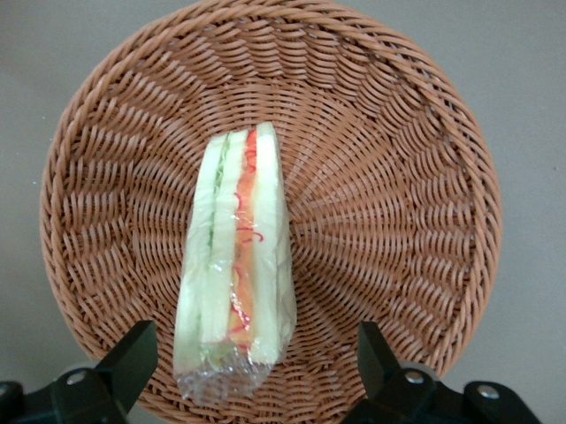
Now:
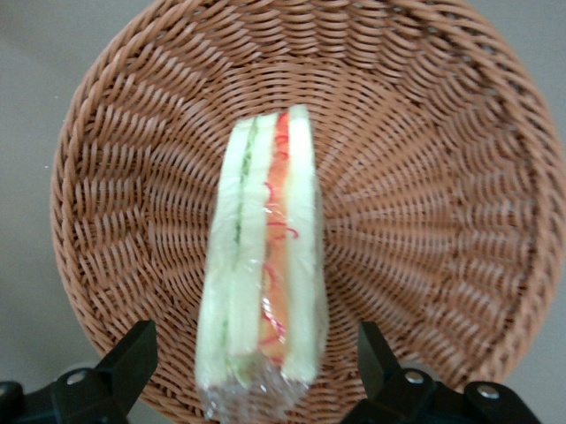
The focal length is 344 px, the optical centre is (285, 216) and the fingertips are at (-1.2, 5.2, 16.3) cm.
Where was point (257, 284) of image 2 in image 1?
[226, 281]
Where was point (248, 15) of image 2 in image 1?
[217, 44]
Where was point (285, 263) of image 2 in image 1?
[251, 263]
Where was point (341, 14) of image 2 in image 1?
[300, 43]
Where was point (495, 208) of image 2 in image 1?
[443, 209]
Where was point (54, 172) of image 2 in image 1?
[43, 188]
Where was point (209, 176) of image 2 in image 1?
[187, 187]
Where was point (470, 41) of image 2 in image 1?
[409, 67]
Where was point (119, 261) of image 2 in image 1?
[106, 269]
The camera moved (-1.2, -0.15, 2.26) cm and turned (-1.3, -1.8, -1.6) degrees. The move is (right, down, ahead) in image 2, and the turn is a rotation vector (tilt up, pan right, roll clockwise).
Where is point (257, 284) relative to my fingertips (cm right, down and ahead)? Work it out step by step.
In image 1: (226, 281)
Lens distortion: small
With the camera's turn undone = (226, 281) rotated by (1.3, 1.8, 1.6) degrees = (236, 271)
Parallax in x = 236 - 257 = -21 px
Pixels from centre = 236 - 285 = -49 px
Depth = (focal length * move right - pixels from centre * move ahead) / parallax = (344 * (-1.2) - (-49) * 2.26) / (-21) = (-412.8 - (-110.74)) / (-21) = -302.06 / (-21) = 14.4 cm
Right of the camera = (x - centre x) * depth / focal length = (257 - 285) * 14.4 / 344 = -1.2 cm
Down from the camera = (y - centre y) * depth / focal length = (284 - 216) * 14.4 / 344 = 2.8 cm
From the fingertips = (right, down, depth) - fingertips = (-1.2, 2.8, 14.4) - (-1.2, 5.2, 16.3) = (0.0, -2.4, -1.9) cm
If I closed now, would that point be between the fingertips? no
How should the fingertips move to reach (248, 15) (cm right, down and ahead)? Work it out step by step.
In image 1: (217, 44)
Lens distortion: small
With the camera's turn undone = (217, 44) rotated by (1.3, 1.8, 1.6) degrees = (232, 33)
Parallax in y = 33 - 15 = 18 px
Pixels from centre = 33 - 216 = -183 px
Depth = (focal length * move down - pixels from centre * move ahead) / parallax = (344 * (-0.15) - (-183) * 2.26) / 18 = (-51.6 - (-413.58)) / 18 = 361.98 / 18 = 20.1 cm
Right of the camera ~ -2.2 cm
Down from the camera ~ -11.9 cm
From the fingertips = (right, down, depth) - fingertips = (-2.2, -11.9, 20.1) - (-1.2, 5.2, 16.3) = (-1.0, -17.1, 3.8) cm
If I closed now, would that point be between the fingertips? no
